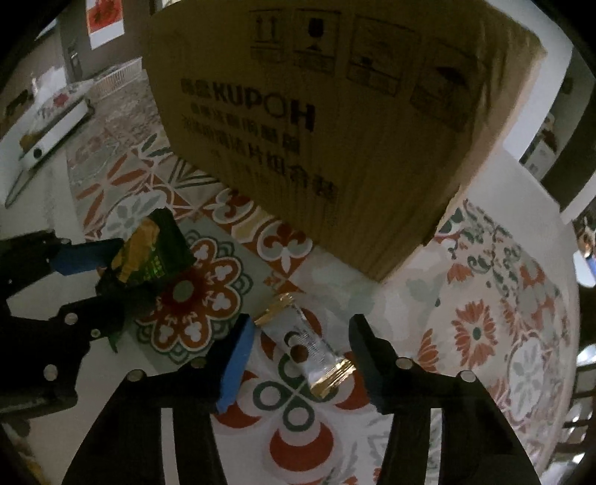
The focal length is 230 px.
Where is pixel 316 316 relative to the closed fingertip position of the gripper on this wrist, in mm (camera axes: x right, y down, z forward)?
(7, -2, 1)

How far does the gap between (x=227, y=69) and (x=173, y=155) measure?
0.527ft

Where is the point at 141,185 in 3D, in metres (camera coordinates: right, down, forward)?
(-0.156, -0.069, 0.176)

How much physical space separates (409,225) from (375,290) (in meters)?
0.06

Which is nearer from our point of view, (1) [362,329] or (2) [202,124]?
(1) [362,329]

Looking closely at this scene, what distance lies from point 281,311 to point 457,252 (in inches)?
5.87

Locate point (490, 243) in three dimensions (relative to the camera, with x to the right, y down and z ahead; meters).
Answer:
(0.185, -0.013, 0.169)

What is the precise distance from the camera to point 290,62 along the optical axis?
60 mm

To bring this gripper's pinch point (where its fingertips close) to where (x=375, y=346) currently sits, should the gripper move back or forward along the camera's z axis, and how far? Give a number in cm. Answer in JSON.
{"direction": "back", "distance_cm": 4.7}

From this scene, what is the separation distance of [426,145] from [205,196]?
0.16 metres

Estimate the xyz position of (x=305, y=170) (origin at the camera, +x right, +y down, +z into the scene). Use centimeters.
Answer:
(0.2, -4.1, 10.3)

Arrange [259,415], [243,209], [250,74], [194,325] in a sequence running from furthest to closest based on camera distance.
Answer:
[243,209]
[194,325]
[259,415]
[250,74]

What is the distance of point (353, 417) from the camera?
102 millimetres

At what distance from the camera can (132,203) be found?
0.541 ft

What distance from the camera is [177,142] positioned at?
16.8 cm

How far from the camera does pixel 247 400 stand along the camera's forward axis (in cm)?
10.4

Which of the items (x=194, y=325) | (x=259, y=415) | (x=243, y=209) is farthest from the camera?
(x=243, y=209)

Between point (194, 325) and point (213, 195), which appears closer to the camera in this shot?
point (194, 325)

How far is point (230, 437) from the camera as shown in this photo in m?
0.09

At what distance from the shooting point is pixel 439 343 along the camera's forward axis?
0.12 metres

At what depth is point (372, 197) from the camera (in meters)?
0.09

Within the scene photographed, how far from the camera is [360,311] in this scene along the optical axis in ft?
0.44

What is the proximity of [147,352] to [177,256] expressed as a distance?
69 mm

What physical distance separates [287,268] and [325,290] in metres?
0.03

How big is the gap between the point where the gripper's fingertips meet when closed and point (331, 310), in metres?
0.02

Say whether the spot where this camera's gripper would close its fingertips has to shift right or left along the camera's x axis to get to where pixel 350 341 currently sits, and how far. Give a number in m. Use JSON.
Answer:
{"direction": "right", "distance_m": 0.024}
